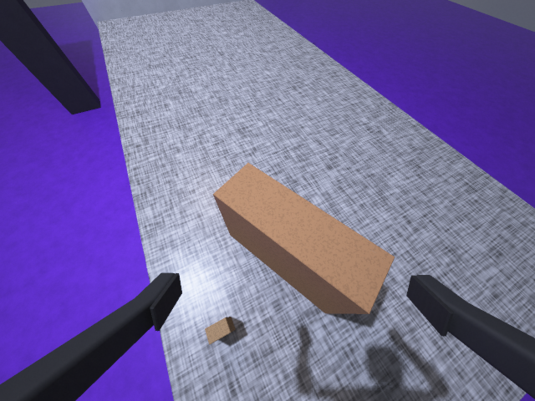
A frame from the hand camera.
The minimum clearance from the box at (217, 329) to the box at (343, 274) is 4 inches.
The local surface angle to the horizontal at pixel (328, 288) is 90°.
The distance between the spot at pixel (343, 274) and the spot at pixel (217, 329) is 7 inches.
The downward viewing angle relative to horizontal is 60°.
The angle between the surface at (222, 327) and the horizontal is 1°.
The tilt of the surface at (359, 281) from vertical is 90°.
